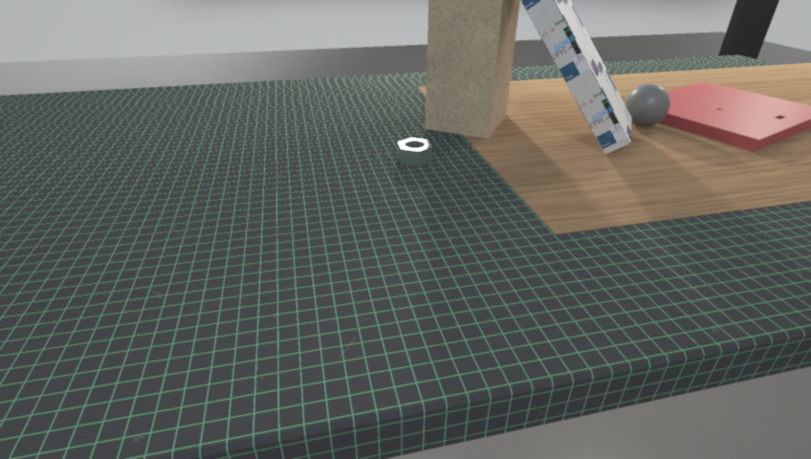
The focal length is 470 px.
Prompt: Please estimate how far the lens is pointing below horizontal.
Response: 32°

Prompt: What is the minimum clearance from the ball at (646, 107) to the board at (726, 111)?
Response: 0.3 cm

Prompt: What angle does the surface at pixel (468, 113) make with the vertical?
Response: 0°

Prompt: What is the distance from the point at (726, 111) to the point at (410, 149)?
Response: 32.9 cm

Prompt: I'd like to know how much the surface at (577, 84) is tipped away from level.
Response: 90°

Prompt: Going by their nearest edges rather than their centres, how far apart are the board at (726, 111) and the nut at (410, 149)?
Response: 24.1 cm

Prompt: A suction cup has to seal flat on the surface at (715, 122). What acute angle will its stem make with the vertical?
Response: 2°

